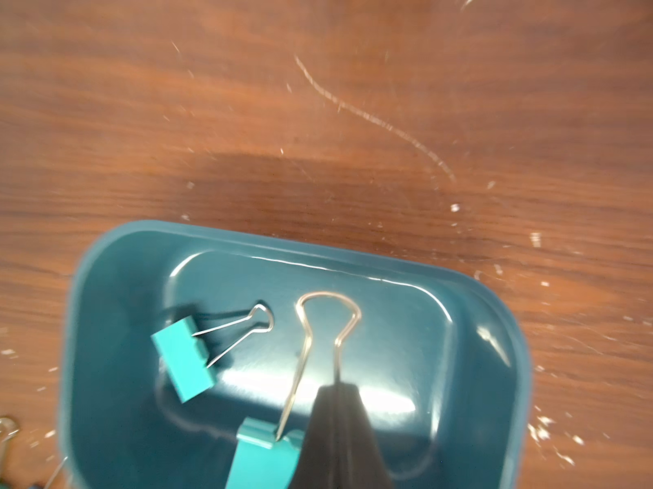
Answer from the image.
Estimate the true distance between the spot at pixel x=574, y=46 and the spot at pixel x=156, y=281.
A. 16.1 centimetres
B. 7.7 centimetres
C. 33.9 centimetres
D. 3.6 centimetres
C. 33.9 centimetres
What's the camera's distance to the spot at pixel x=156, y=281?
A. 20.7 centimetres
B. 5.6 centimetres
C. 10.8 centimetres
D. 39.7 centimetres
A. 20.7 centimetres
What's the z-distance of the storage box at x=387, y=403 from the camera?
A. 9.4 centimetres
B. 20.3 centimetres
B. 20.3 centimetres
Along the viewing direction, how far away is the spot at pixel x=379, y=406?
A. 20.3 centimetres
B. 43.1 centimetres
A. 20.3 centimetres
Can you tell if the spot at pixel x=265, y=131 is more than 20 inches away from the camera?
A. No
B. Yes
A. No
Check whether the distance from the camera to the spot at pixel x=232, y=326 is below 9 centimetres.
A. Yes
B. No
B. No
